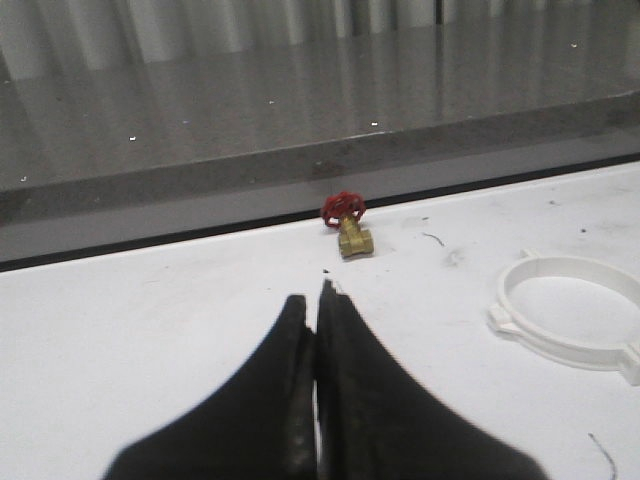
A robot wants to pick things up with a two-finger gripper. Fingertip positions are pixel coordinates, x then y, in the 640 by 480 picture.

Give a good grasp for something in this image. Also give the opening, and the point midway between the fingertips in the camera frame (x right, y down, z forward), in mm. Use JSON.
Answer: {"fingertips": [[308, 224], [380, 209]], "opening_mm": 83, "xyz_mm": [27, -1, 547]}

